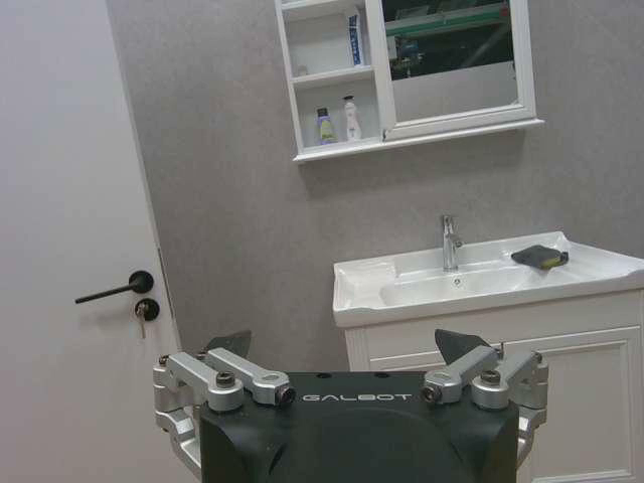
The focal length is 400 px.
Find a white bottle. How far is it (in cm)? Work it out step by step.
Pixel: (354, 133)
Edges: (348, 95), (355, 140)
Apparent size = √((355 - 348)² + (140 - 95)²) = 46 px
Actual size ≈ 10.7 cm
Depth = focal length × actual size / apparent size = 400 × 10.7 / 46 = 93.0 cm
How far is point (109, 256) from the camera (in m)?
0.657
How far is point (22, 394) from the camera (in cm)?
62.6
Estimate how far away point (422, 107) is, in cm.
77.9
